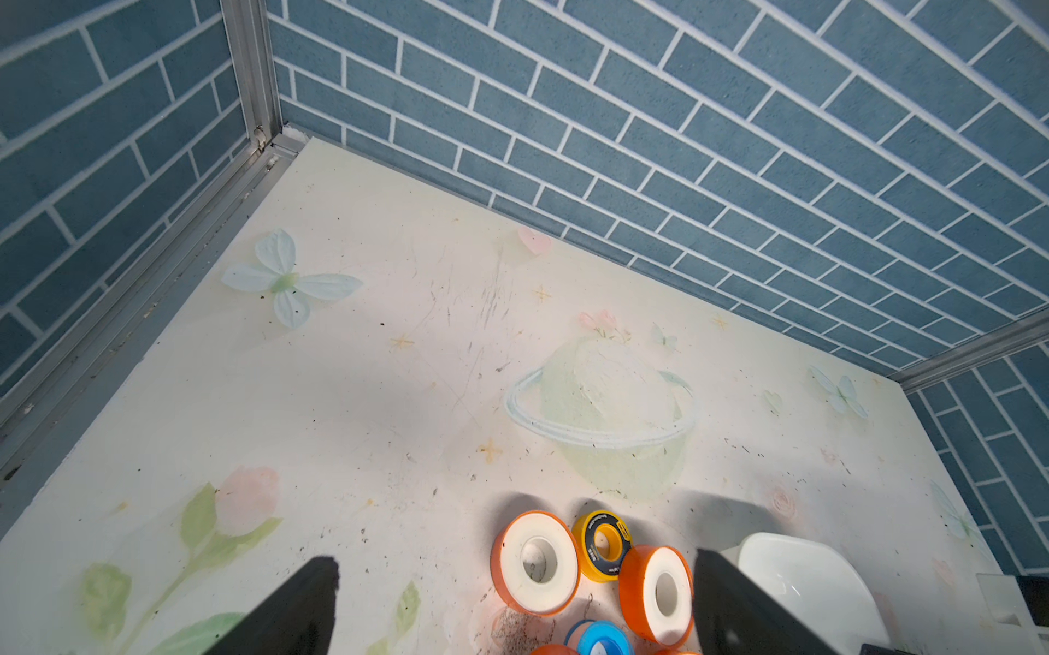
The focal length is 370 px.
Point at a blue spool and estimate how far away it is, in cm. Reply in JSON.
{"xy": [595, 633], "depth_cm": 29.4}
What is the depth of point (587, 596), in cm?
32.6
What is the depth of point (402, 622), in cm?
26.7
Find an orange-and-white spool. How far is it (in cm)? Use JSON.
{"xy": [533, 549], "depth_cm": 32.8}
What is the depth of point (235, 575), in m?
0.25
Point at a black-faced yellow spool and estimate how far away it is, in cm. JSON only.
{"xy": [599, 530], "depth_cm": 35.2}
